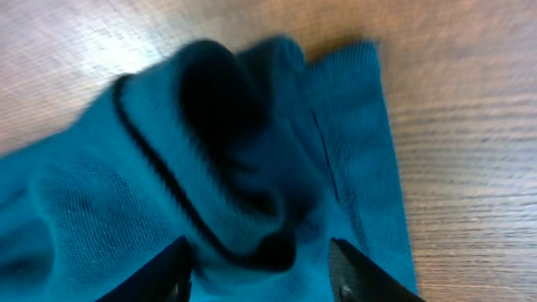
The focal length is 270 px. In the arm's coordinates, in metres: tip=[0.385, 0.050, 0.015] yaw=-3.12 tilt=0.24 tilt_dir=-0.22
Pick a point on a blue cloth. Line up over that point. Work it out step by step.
Blue cloth: pixel (226, 151)
Spot straight below the gripper: (279, 208)
Gap right in the image: about -0.017 m
Gap up in the image: about 0.030 m
Image right, in the arm's axes = (cos(yaw), sin(yaw)) = (cos(-3.12), sin(-3.12)) = (-1.000, -0.022)
Image up, in the arm's axes = (-sin(yaw), cos(yaw)) = (0.022, -1.000)
Move = gap right * image right + gap up * image up = -0.017 * (-1.000, -0.022) + 0.030 * (0.022, -1.000) = (0.018, -0.030) m
New position = tip + move = (0.385, 0.050) + (0.018, -0.030) = (0.403, 0.020) m
Length of the move = sqrt(0.018^2 + (-0.030)^2) = 0.035 m
Lined up to begin with (within 0.02 m)? 0.035 >= 0.02, so no
